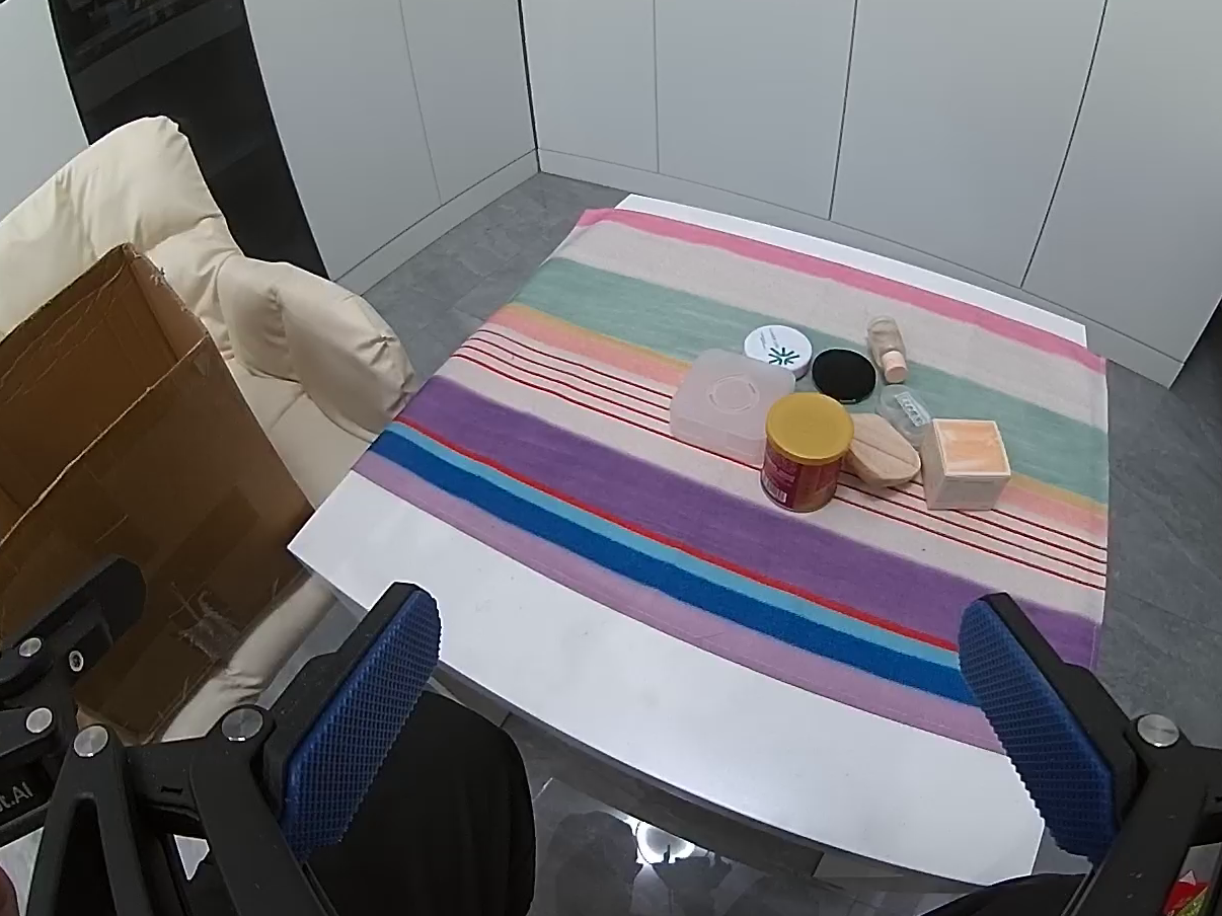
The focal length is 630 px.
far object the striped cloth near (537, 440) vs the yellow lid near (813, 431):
The striped cloth.
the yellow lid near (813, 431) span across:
0.057 meters.
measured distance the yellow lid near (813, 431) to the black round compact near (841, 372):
0.127 meters.
